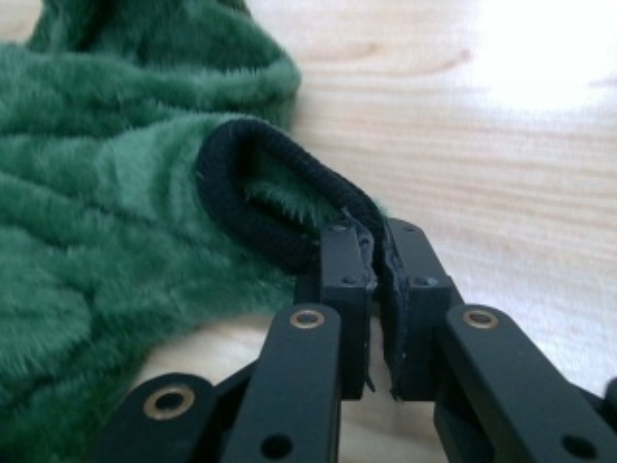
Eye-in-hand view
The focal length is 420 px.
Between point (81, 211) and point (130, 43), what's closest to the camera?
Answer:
Pretty sure it's point (81, 211).
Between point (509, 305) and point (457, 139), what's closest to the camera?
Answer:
Pretty sure it's point (509, 305).
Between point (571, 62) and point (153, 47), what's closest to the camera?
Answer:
Pretty sure it's point (571, 62).
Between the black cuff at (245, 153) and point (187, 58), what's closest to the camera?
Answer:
Pretty sure it's the black cuff at (245, 153).
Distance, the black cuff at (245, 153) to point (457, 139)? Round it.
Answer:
Somewhere around 0.06 m.
